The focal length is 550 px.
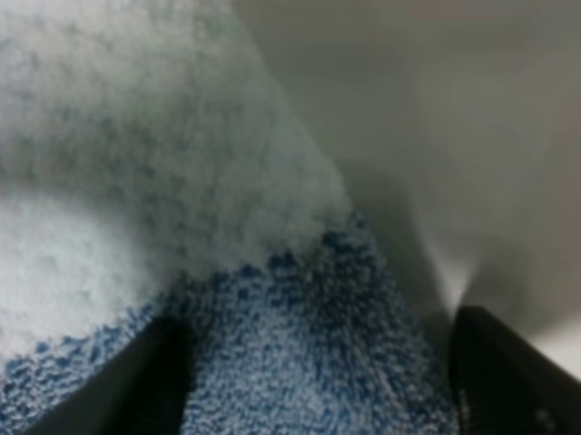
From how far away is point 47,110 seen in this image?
10.1 centimetres

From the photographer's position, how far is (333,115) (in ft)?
0.33

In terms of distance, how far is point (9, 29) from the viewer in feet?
0.32

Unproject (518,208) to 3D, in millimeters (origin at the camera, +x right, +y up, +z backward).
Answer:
(42, 1, -103)

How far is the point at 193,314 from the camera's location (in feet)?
0.38

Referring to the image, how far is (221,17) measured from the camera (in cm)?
9.6

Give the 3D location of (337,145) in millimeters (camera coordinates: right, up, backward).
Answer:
(9, 13, -103)

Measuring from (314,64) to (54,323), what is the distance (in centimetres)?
7.4

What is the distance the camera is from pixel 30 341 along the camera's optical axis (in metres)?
0.12

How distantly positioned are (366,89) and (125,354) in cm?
6.3

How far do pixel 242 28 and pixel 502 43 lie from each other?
4.3 centimetres

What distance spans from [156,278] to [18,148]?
3.6 cm

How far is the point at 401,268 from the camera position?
0.11 meters

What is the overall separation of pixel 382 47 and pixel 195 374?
7.6 cm

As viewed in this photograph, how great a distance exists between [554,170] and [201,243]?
0.218 ft

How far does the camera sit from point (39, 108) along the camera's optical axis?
10.1cm

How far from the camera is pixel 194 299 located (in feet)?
0.37

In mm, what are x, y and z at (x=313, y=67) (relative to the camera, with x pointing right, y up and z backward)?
(4, 26, -97)
